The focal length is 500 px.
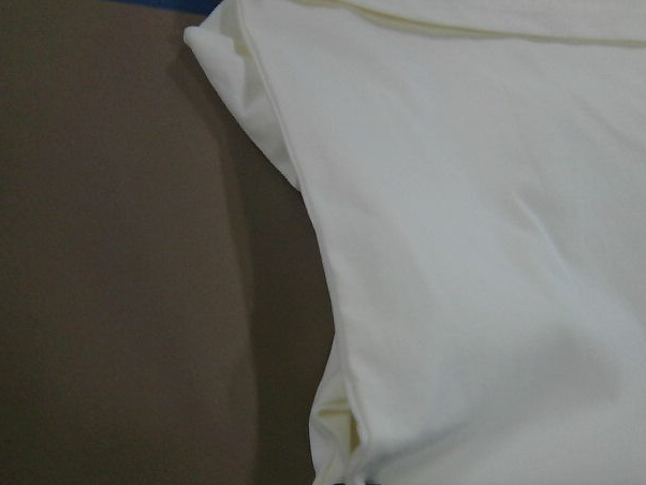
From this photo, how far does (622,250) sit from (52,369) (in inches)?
9.90

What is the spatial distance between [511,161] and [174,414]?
18.8 centimetres

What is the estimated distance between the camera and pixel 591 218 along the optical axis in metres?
0.245

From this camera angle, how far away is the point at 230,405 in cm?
17.5

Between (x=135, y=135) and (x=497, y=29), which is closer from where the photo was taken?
(x=135, y=135)

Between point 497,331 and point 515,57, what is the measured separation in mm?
155

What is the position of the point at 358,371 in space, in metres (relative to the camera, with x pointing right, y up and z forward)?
(0.012, -0.043, 0.166)

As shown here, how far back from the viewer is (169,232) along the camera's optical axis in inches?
7.47

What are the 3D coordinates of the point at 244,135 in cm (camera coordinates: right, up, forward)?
(-3.3, 4.5, 21.2)

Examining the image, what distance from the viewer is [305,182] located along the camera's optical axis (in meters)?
0.197

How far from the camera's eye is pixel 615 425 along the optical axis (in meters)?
0.207

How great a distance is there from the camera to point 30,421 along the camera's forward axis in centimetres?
15.8

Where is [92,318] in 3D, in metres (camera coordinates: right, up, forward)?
(-0.080, -0.026, 0.173)

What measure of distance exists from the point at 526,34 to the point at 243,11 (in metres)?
0.154

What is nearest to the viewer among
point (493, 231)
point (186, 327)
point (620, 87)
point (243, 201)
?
point (186, 327)

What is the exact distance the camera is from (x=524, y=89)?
0.861ft

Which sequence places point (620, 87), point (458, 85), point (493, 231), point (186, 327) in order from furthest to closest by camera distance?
point (620, 87), point (458, 85), point (493, 231), point (186, 327)

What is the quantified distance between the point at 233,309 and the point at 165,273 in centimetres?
2.8

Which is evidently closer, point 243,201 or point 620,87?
point 243,201

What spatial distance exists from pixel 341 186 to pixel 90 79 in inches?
4.33

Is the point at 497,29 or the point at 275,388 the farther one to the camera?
the point at 497,29

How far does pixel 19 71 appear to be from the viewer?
0.195 m

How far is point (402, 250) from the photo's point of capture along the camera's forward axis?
0.639ft
